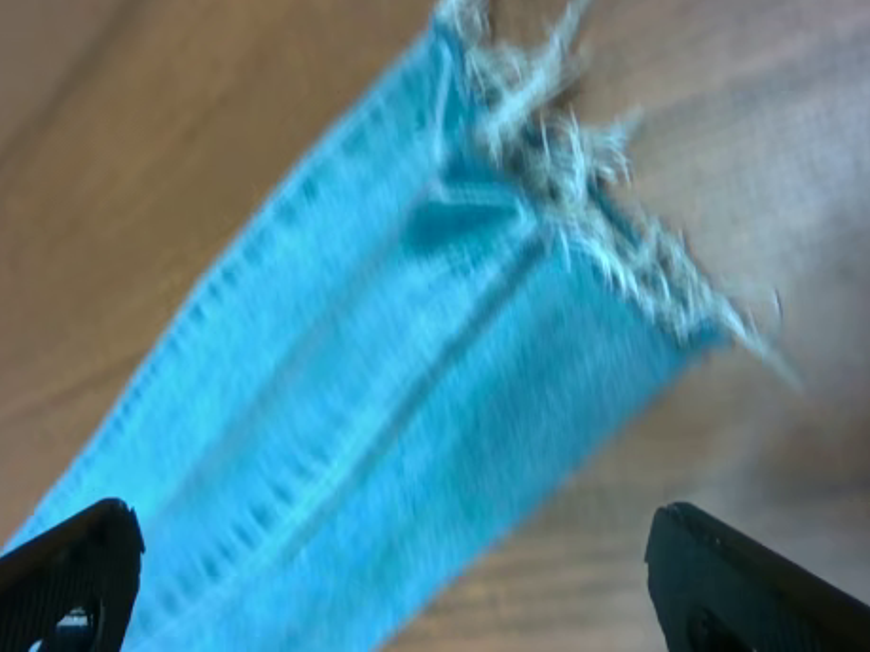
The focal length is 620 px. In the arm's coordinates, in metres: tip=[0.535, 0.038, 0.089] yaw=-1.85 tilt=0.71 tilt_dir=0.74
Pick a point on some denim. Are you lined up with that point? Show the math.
Denim: pixel (404, 359)
Where the gripper would land if it went straight down: (592, 415)
Gap right in the image: about -0.064 m
Gap up in the image: about 0.009 m
Image right, in the arm's axes = (cos(yaw), sin(yaw)) = (cos(-1.85), sin(-1.85)) = (-0.276, -0.961)
Image up, in the arm's axes = (-sin(yaw), cos(yaw)) = (0.961, -0.276)
Move = gap right * image right + gap up * image up = -0.064 * (-0.276, -0.961) + 0.009 * (0.961, -0.276) = (0.026, 0.059) m
Target = tip + move = (0.535, 0.038) + (0.026, 0.059) = (0.561, 0.097) m
Distance to move = sqrt(0.026^2 + 0.059^2) = 0.064 m
Lined up (within 0.02 m)? 0.064 >= 0.02, so no
